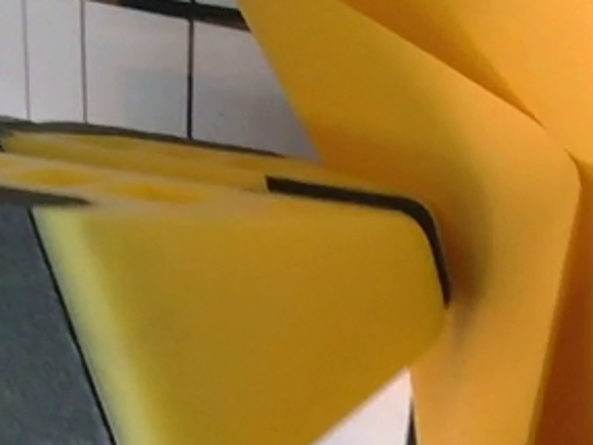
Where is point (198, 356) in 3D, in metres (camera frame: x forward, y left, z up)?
(0.078, 0.009, -0.013)

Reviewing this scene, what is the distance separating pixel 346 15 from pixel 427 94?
0.018 meters

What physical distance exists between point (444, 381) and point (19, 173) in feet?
0.177

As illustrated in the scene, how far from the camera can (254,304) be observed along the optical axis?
0.263 ft

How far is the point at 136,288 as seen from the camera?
7.5 cm

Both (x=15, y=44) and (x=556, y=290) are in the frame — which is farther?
(x=15, y=44)

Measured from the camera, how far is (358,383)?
8.5cm

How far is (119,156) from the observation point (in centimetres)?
11.9

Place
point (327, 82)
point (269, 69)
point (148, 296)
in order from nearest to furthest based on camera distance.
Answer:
point (148, 296)
point (327, 82)
point (269, 69)

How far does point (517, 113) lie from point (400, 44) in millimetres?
21

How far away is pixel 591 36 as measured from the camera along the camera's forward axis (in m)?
0.080

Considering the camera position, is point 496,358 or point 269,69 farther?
point 269,69

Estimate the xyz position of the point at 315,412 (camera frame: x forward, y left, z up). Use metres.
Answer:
(0.083, -0.002, -0.019)

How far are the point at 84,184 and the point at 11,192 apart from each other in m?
0.014

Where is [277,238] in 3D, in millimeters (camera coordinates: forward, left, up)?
(82, 2, -2)

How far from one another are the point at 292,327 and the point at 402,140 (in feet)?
0.114

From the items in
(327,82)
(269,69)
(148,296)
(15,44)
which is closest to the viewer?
(148,296)

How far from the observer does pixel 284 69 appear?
0.420 ft

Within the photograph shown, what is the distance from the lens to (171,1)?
203 millimetres

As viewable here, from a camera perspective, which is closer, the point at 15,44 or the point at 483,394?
the point at 483,394

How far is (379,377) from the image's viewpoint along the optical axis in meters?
0.086

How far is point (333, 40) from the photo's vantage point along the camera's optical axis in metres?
0.114
